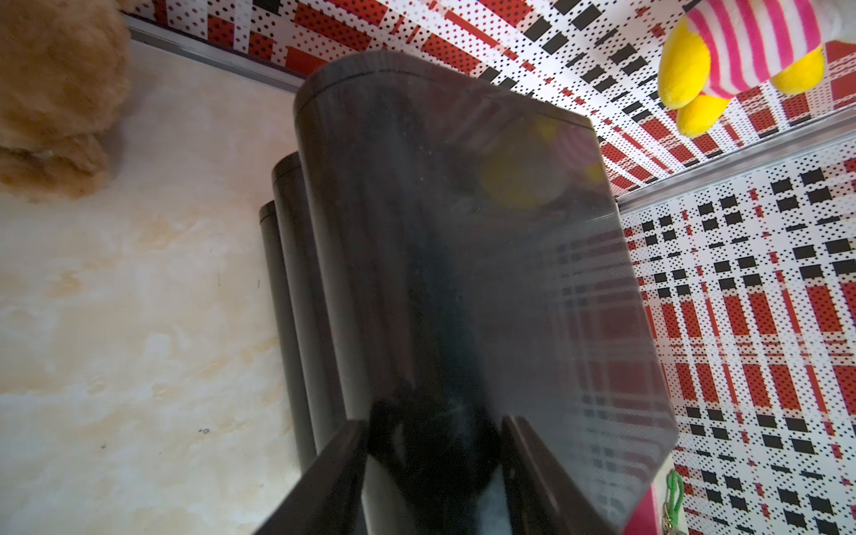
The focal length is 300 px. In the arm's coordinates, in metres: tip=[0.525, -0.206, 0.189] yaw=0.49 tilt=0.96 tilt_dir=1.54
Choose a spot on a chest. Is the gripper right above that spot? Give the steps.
Chest: at (440, 232)
Going straight down, the gripper lands at: (430, 434)
Offset right in the image ≈ -0.001 m
Offset up in the image ≈ 0.063 m
Image right, in the arm's axes = (cos(yaw), sin(yaw)) = (cos(0.49), sin(0.49)) = (0.882, 0.471)
Image up, in the arm's axes = (-sin(yaw), cos(yaw)) = (-0.471, 0.882)
Move = offset right × image right + offset up × image up = -0.001 × (0.882, 0.471) + 0.063 × (-0.471, 0.882) = (-0.031, 0.055) m
Target = tip + move = (0.525, -0.206) + (-0.031, 0.055) = (0.494, -0.151) m
Length of the move = √((-0.031)² + 0.055²) = 0.063 m
Lined up (within 0.02 m)? 0.063 ≥ 0.02, so no
